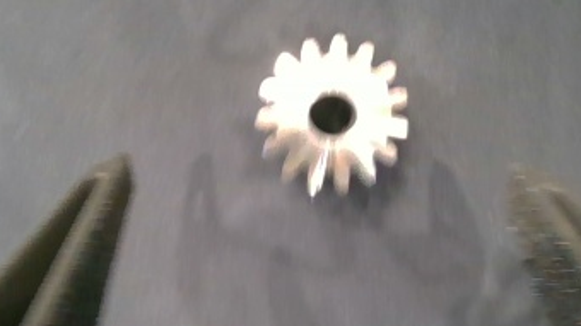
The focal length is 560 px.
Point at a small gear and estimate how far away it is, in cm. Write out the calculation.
Position in the image: (330, 118)
Endpoints: (256, 119), (393, 111)
Apparent size = √((393 - 256)² + (119 - 111)²) = 137 px
Real size ≈ 4.5 cm
Depth = focal length · real size / apparent size = 560 · 4.5 / 137 = 18.4 cm
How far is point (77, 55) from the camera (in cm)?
21.5
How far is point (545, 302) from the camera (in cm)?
10.5
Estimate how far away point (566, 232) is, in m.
0.100
